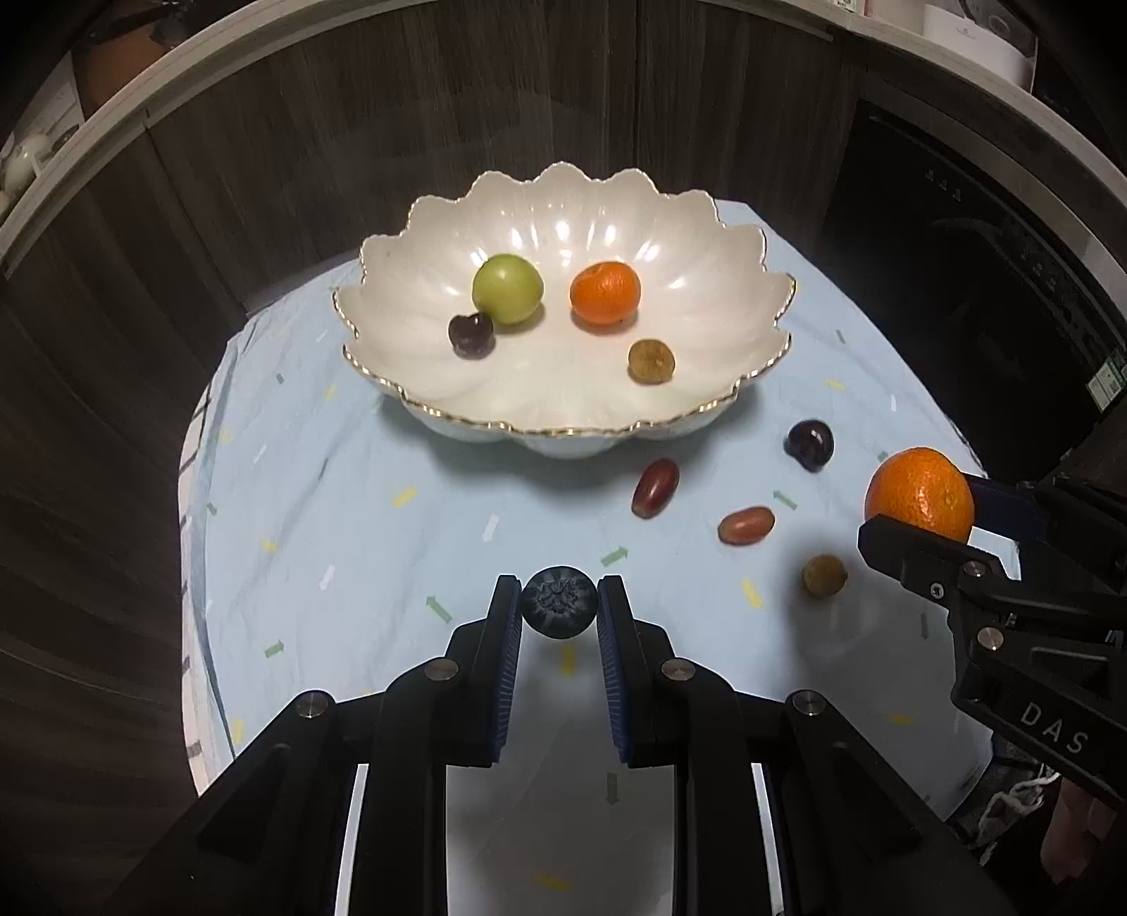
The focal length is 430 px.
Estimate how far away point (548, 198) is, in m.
0.311
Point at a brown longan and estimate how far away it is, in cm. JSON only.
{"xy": [650, 361], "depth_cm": 24.3}
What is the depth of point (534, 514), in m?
0.225
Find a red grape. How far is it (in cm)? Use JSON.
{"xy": [656, 487], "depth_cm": 21.7}
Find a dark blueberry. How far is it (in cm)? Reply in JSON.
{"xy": [561, 603], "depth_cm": 11.6}
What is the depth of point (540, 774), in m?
0.161
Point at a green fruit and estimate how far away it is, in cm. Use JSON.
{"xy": [508, 289], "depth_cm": 25.6}
